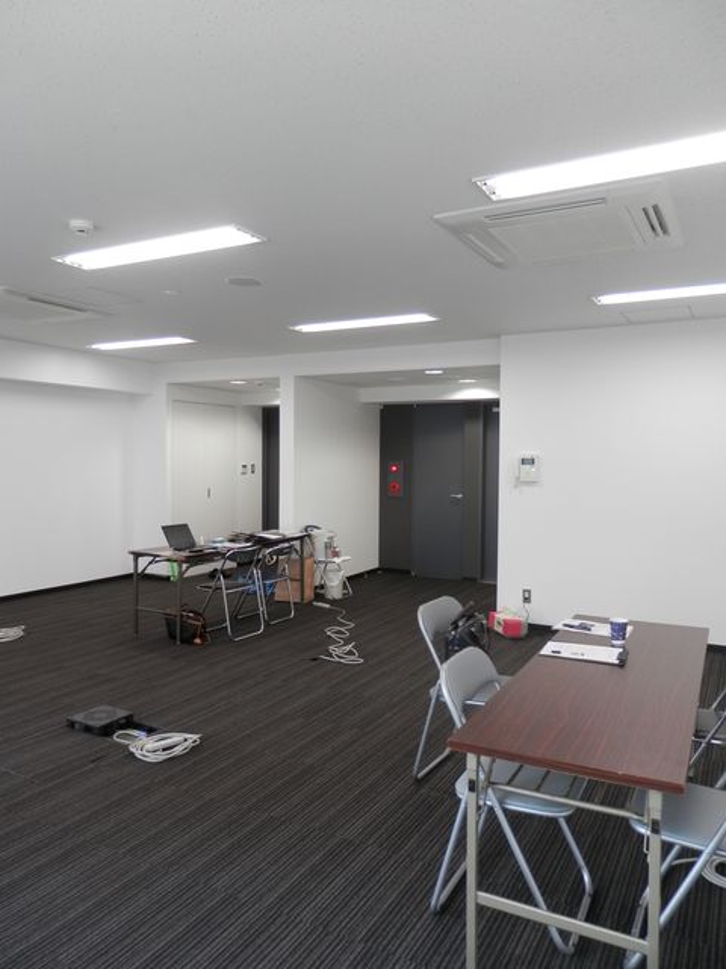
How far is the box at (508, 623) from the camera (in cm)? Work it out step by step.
Edge pixels: (487, 621), (528, 629)
Real span ≈ 34.6 cm
Span in pixels = √((528 − 487)² + (629 − 621)²) = 42 px
Focal length ≈ 700 px
Distance from the camera = focal length × real span ÷ span in pixels = 700 × 34.6 ÷ 42 = 576.7 cm
